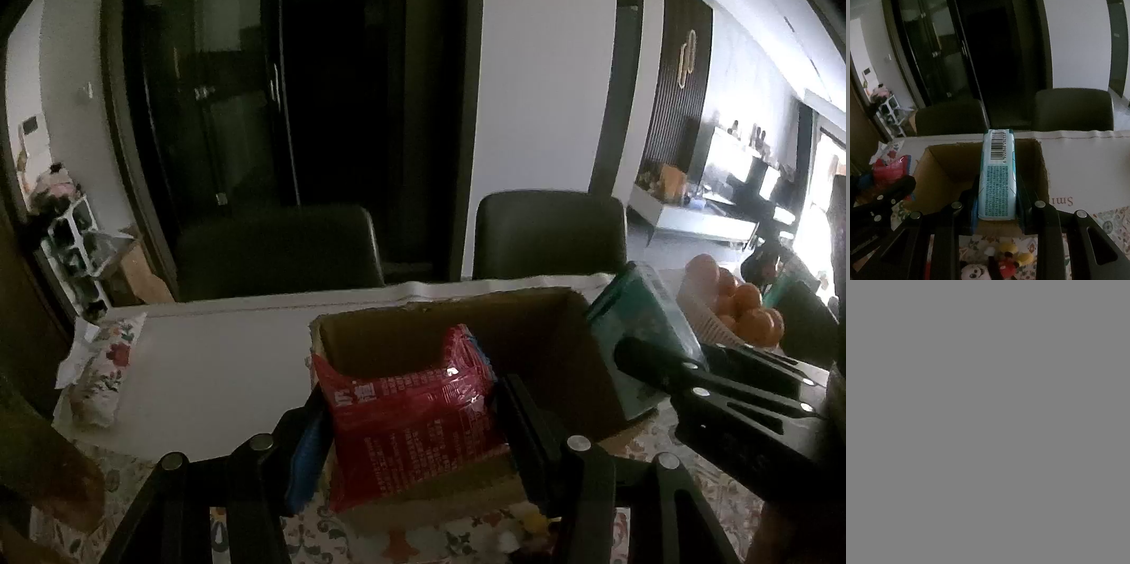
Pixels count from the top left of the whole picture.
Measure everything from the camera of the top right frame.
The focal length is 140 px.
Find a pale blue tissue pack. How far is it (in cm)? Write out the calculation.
Position in the image: (998, 174)
Edge pixels: (980, 174), (1015, 175)
Span in the image = √((1015 − 980)² + (175 − 174)²) = 35 px
Actual span ≈ 2.5 cm
Distance from the camera = focal length × actual span ÷ span in the image = 140 × 2.5 ÷ 35 = 10.0 cm
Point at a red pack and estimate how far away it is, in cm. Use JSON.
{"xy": [889, 167], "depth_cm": 12.3}
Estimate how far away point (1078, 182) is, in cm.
30.7
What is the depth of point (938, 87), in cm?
145.1
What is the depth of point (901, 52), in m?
1.056
